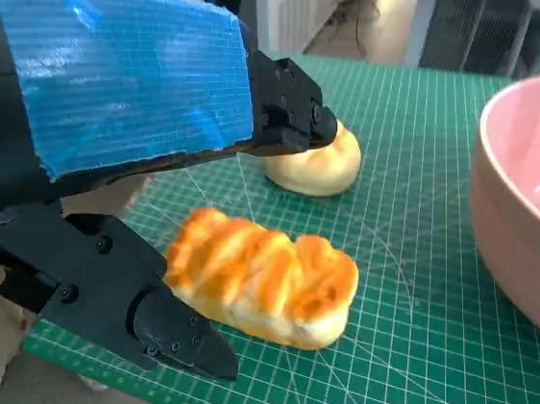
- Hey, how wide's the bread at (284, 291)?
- Roughly 0.056 metres.
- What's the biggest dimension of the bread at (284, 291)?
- Best guess, 0.103 metres.
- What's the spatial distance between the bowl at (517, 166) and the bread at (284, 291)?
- 0.184 metres
